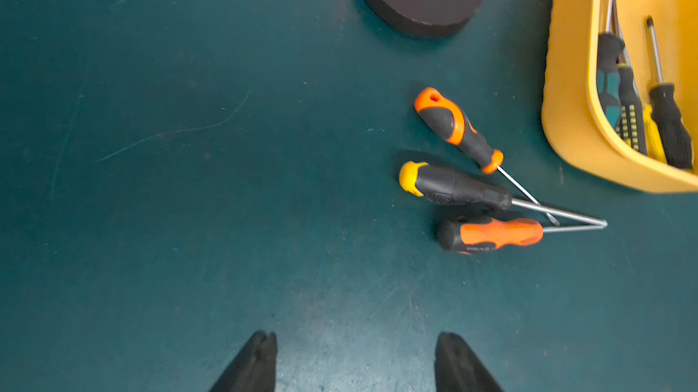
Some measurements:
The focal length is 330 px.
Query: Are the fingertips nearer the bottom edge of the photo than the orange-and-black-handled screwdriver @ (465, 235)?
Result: Yes.
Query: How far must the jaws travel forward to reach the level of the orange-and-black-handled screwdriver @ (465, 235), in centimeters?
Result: The orange-and-black-handled screwdriver @ (465, 235): 12.2 cm.
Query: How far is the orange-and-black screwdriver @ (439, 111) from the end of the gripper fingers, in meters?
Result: I'd put it at 0.187 m.
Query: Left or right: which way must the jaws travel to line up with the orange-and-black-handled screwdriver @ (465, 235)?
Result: Hmm, right.
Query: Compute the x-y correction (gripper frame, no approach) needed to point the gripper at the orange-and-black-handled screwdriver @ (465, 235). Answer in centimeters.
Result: It's 7.4 cm to the right and 5.4 cm down.
